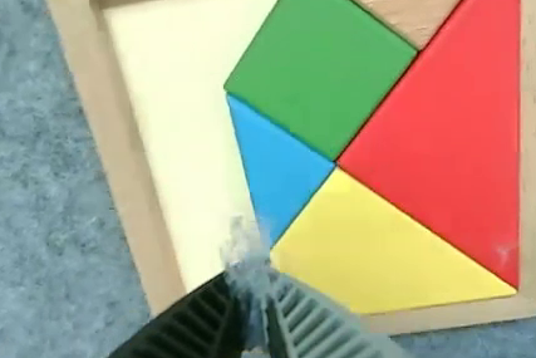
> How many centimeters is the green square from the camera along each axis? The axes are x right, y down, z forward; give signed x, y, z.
0.8, -3.1, 13.9
